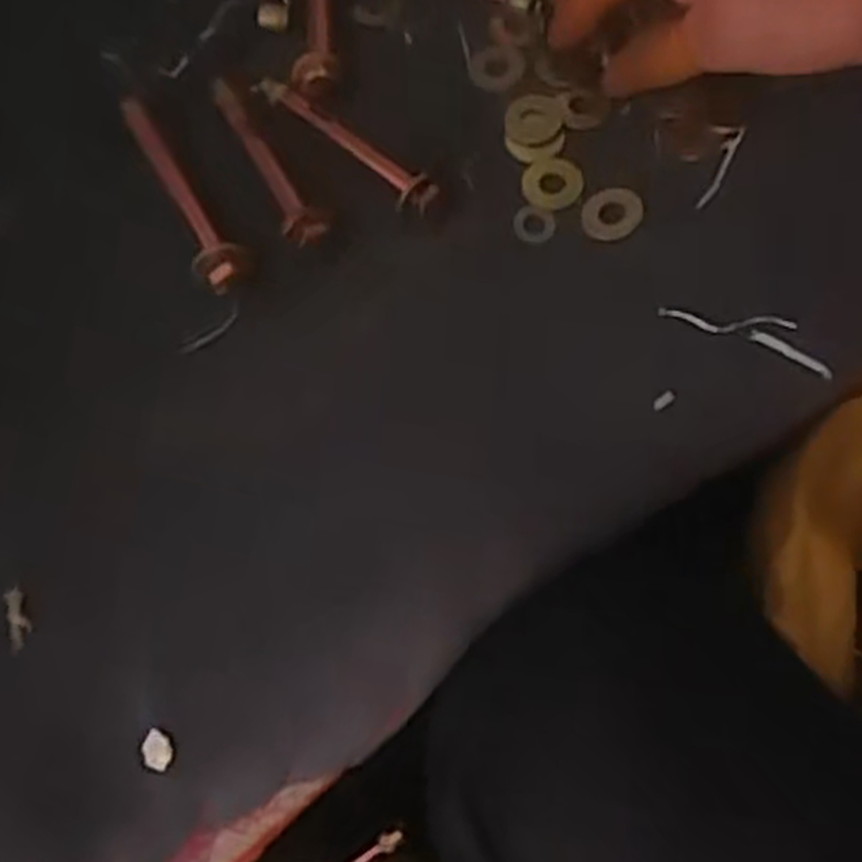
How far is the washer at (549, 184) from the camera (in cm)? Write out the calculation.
Edges: (520, 184), (585, 184)
Physical span ≈ 2.6 cm
Span in the image = 585 − 520 = 65 px
Focal length ≈ 1070 px
Distance from the camera = focal length × physical span ÷ span in the image = 1070 × 2.6 ÷ 65 = 42.8 cm
